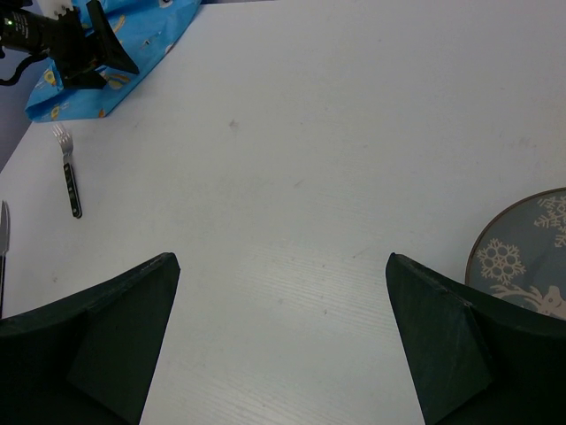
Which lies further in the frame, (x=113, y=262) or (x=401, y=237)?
(x=113, y=262)

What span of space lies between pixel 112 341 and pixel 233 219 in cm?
36.2

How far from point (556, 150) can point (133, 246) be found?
525 millimetres

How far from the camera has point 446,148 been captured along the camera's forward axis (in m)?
0.398

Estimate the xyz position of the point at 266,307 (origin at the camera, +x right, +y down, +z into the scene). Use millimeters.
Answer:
(-15, 109, 395)

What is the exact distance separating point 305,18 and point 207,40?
0.181 metres

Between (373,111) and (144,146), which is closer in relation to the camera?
(373,111)

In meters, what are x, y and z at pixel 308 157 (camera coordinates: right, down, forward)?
(0.037, -0.070, 0.454)

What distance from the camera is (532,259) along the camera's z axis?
321 millimetres

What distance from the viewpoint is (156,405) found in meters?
0.393

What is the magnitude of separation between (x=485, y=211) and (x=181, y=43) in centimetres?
57.3

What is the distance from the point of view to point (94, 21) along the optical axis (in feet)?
1.793

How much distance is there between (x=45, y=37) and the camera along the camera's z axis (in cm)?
50.1

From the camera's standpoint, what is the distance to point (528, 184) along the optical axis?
1.160ft

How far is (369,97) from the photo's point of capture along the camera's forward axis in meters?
0.458

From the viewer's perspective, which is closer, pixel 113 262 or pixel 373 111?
pixel 373 111

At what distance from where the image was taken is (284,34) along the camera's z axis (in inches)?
21.93

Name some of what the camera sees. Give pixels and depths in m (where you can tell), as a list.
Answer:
- grey snowflake plate [531,257]: 0.322 m
- knife [3,239]
